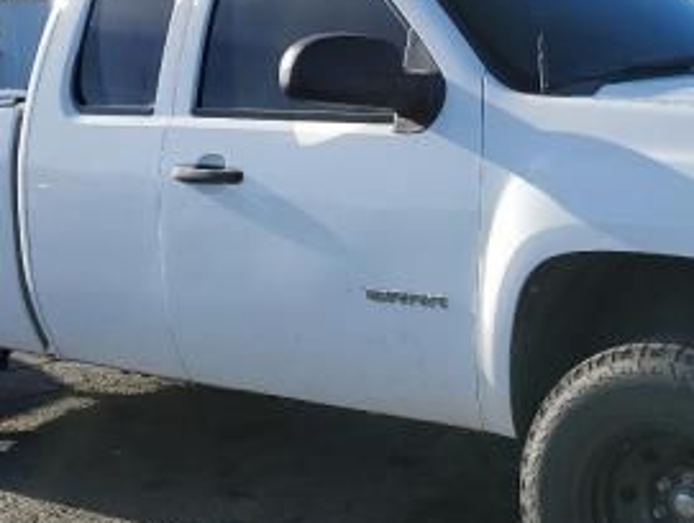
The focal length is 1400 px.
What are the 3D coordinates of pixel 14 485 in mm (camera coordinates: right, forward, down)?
(-1299, 5717, 887)

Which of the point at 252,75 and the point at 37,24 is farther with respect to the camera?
the point at 37,24

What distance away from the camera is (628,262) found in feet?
12.1

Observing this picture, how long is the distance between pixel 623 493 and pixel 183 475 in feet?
8.08

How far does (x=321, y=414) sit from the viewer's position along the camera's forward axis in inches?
259

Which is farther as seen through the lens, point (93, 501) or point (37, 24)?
point (37, 24)

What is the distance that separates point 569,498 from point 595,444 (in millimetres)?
174

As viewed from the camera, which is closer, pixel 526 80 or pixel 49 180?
pixel 526 80

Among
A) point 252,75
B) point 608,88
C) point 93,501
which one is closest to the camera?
point 608,88

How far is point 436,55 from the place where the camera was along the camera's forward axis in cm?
406

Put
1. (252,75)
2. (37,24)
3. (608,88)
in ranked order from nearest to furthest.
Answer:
1. (608,88)
2. (252,75)
3. (37,24)

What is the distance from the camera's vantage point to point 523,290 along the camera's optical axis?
376 cm

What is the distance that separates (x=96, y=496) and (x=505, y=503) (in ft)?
5.20

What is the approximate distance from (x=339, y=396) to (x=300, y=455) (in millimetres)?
1626

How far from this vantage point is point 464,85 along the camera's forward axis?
3.95 m

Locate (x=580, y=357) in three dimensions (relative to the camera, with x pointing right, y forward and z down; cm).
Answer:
(68, 403, 28)

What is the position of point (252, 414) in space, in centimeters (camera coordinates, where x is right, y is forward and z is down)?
(-43, 661, 71)

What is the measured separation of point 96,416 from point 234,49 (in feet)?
8.75

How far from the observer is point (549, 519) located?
3.71m

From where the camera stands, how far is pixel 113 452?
20.1 ft

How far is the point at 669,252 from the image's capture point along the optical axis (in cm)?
344

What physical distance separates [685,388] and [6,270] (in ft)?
9.46

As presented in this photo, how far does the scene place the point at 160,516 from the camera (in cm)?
521
